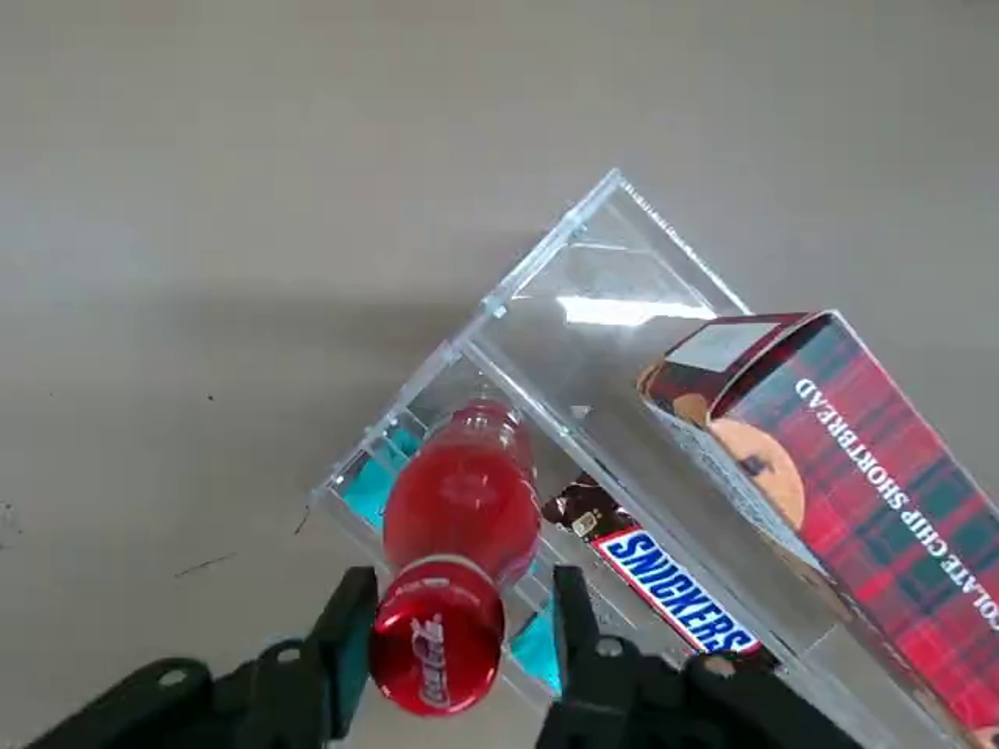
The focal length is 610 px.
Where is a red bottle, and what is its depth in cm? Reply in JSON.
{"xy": [462, 518], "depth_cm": 16.2}
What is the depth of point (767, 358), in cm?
14.6
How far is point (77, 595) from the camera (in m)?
0.402
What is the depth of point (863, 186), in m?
0.366
